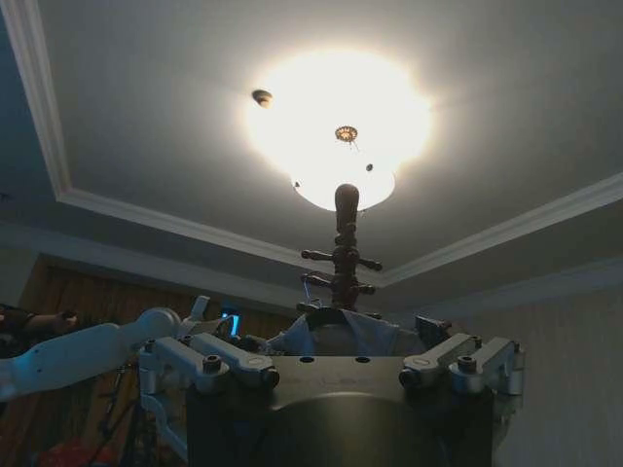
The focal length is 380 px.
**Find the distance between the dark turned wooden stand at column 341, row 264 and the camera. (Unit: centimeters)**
about 118.3 centimeters

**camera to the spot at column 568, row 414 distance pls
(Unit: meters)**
about 3.252 meters

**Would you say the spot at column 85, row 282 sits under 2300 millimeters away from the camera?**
no

